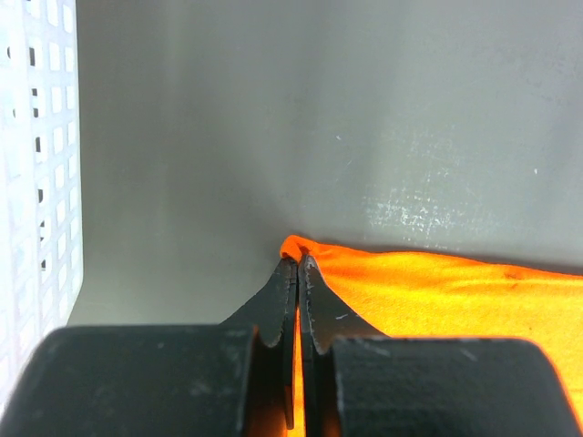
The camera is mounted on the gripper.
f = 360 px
Estimate how far the point at [233, 226] lies from the point at [58, 292] in the physical scene.
A. 0.114 meters
B. 0.199 meters
C. 0.066 meters
Answer:
C
How far is the point at [415, 221] beyond the point at [160, 16] as seen from the camera?
A. 0.030 meters
B. 0.047 meters
Answer:
A
Quick one: depth of the point at [305, 191]?
A. 0.143 meters
B. 0.314 meters
Answer:
A
What's the distance from my viewpoint to the point at [329, 65]?
A. 0.371 meters
B. 0.218 meters
C. 0.128 meters
D. 0.076 meters
Answer:
C
what depth is the point at [233, 226] at
A. 0.146 meters
B. 0.085 meters
Answer:
A
